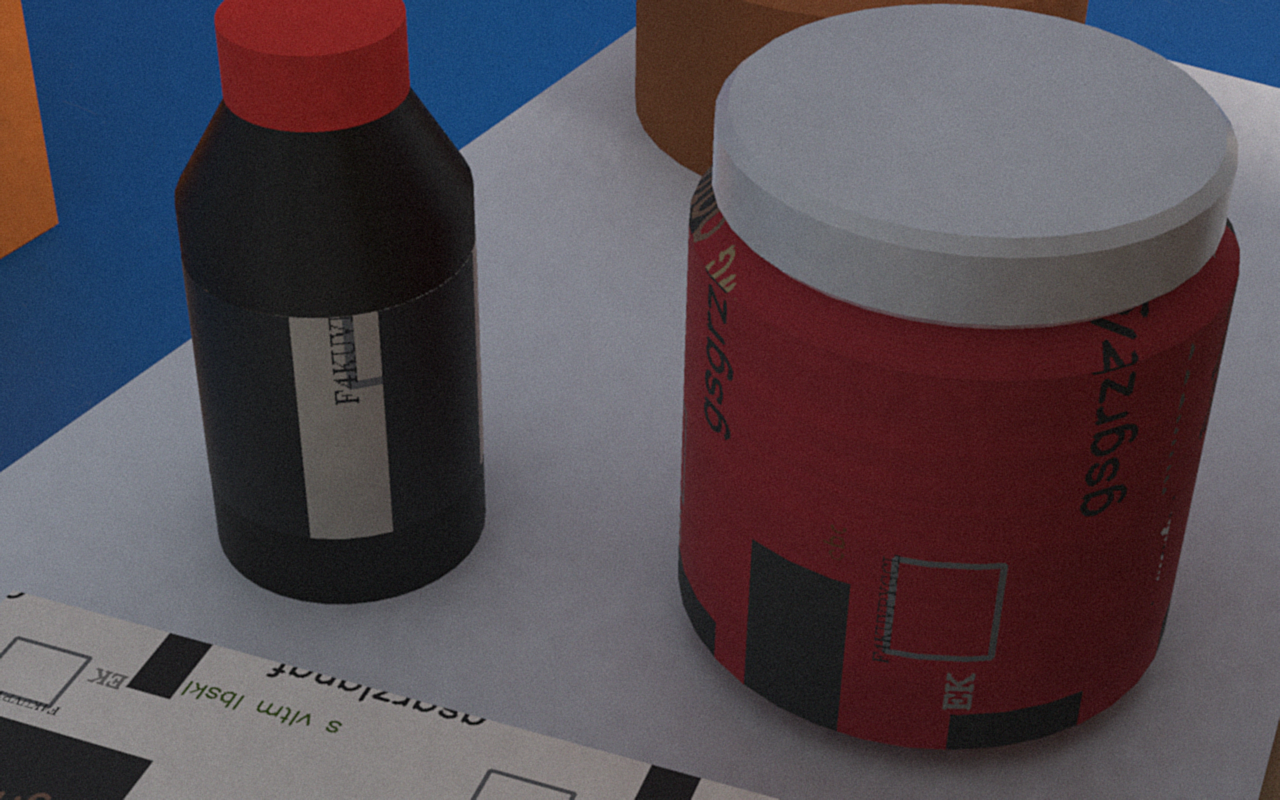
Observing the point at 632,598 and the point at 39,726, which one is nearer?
the point at 39,726

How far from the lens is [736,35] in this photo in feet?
1.547

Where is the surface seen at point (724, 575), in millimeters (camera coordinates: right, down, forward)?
(14, 28, 342)

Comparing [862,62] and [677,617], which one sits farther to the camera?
[677,617]

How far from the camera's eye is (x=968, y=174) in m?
0.302

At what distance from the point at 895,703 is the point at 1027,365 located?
66mm

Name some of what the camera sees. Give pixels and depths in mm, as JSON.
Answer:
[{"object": "bottle", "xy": [333, 307], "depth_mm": 337}]

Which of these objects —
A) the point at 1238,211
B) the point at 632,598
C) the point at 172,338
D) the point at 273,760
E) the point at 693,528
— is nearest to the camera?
the point at 273,760

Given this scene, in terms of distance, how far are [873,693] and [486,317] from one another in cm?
14.9

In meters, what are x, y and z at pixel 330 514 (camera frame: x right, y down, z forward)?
(-0.053, 0.020, 0.361)

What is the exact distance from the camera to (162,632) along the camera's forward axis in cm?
33.4

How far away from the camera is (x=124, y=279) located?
161.5 cm

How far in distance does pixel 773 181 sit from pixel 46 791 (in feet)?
0.449

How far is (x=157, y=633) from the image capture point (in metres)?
0.333

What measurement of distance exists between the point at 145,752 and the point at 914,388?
0.125 meters

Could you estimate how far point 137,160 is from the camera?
1.766 meters

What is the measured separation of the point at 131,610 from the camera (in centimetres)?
37.1

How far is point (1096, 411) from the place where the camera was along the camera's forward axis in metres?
0.302
